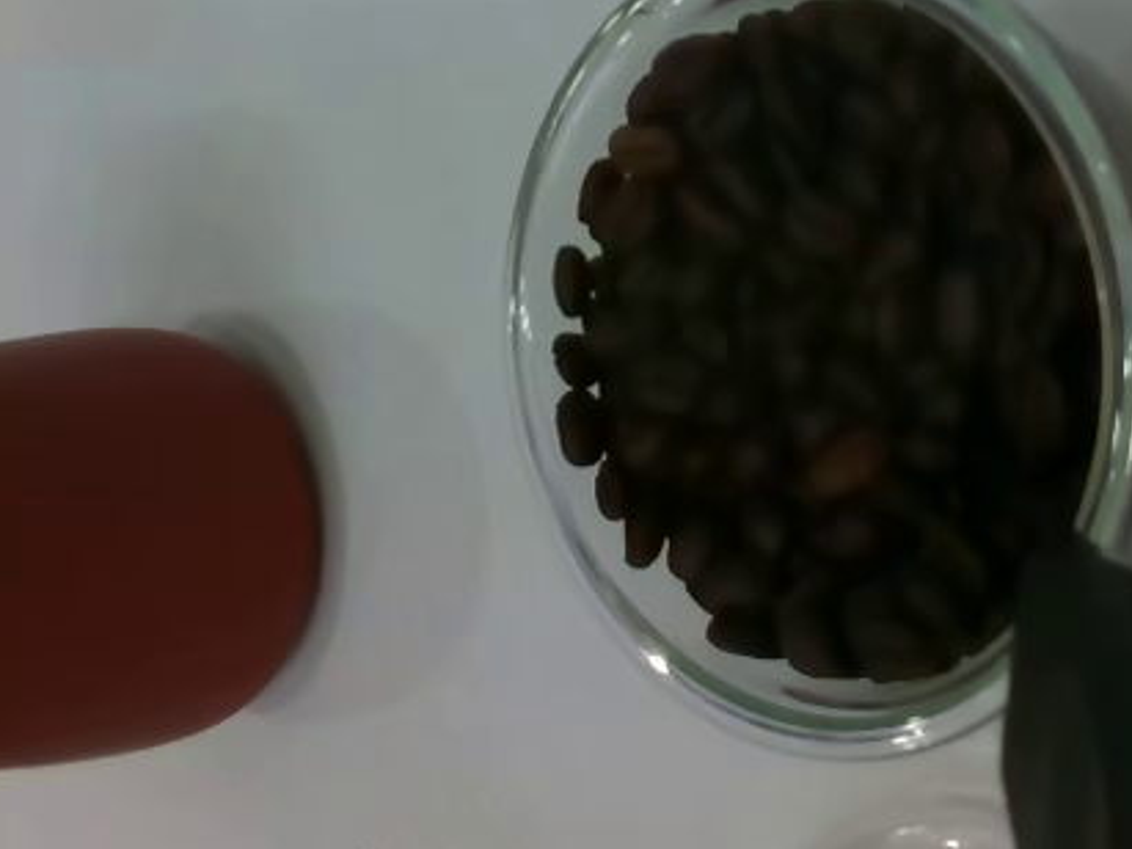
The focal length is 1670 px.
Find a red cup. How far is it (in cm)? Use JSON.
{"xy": [64, 541], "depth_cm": 32.5}
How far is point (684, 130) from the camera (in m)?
0.20
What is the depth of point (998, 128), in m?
0.17
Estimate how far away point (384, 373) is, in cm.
35.7
